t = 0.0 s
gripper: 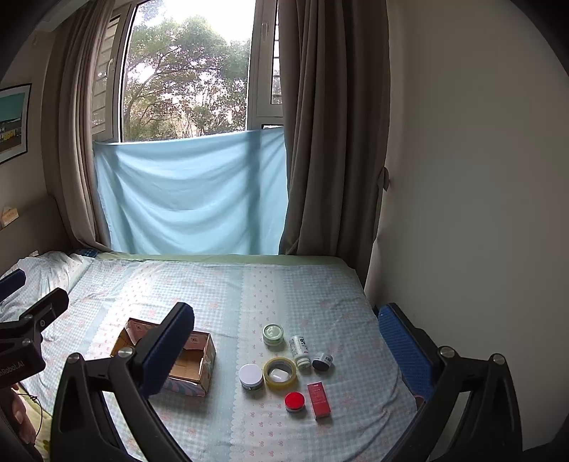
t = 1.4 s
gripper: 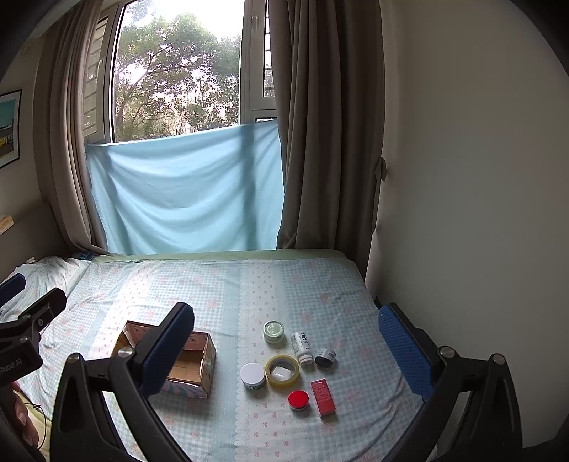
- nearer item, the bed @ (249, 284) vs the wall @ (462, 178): the wall
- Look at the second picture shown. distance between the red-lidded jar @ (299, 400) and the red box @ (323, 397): 6.3 centimeters
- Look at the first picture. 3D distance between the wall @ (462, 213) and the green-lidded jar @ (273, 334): 71.9 centimeters
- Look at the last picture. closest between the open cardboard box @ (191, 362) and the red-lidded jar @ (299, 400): the red-lidded jar
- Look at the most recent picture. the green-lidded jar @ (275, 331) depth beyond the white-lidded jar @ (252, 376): 15.0 centimeters
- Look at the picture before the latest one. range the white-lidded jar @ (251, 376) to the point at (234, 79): 131.9 centimeters
